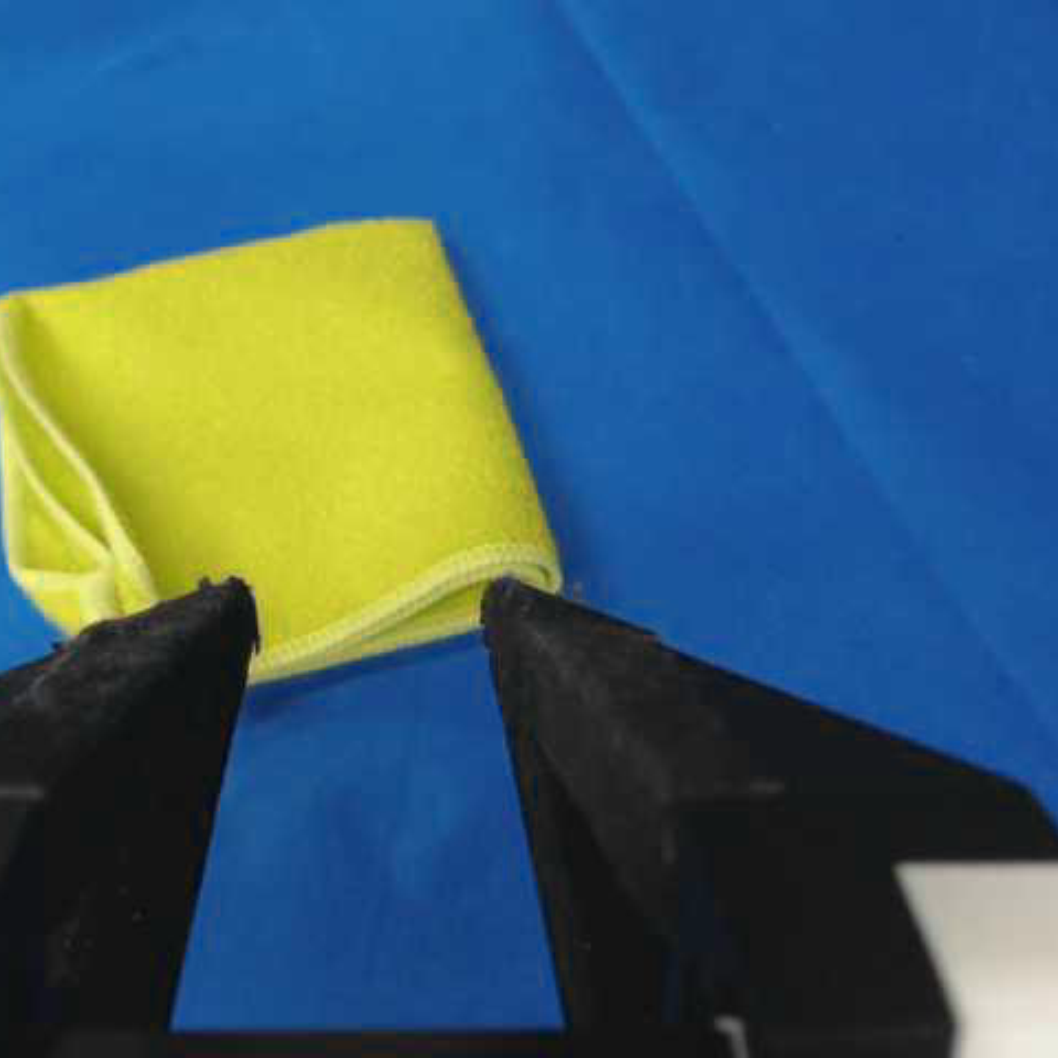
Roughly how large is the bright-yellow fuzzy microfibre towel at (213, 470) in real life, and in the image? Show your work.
Real span ≈ 14.2 cm
Endpoints: (2, 516), (504, 407)
Apparent span = sqrt((504 - 2)^2 + (516 - 407)^2) = 514 px
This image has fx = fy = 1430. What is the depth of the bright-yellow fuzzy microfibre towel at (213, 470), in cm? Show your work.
Distance from the camera = focal length * real span / apparent span = 1430 * 14.2 / 514 = 39.5 cm
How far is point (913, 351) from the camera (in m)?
0.414
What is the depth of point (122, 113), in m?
0.527
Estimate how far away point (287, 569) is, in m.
0.380
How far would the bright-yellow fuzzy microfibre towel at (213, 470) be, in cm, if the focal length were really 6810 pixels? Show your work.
Distance from the camera = focal length * real span / apparent span = 6810 * 14.2 / 514 = 188.1 cm
